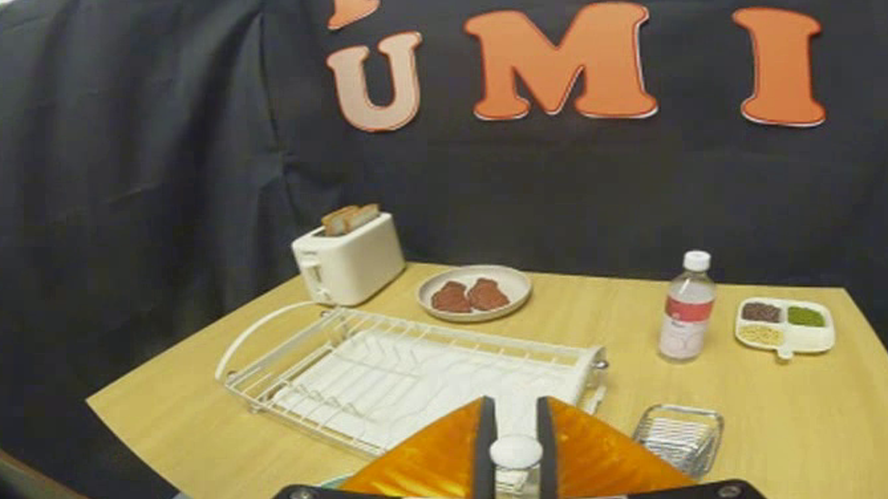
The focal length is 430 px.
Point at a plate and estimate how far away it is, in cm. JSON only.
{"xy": [511, 280], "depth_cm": 80.2}
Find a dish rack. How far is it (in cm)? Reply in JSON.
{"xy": [369, 373], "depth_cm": 57.5}
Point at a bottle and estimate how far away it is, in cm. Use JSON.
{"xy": [688, 307], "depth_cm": 49.2}
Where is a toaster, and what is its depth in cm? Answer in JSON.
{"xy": [347, 264], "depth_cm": 73.9}
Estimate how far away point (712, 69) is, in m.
0.612
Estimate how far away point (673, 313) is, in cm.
51.2
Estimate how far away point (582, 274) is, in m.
0.877
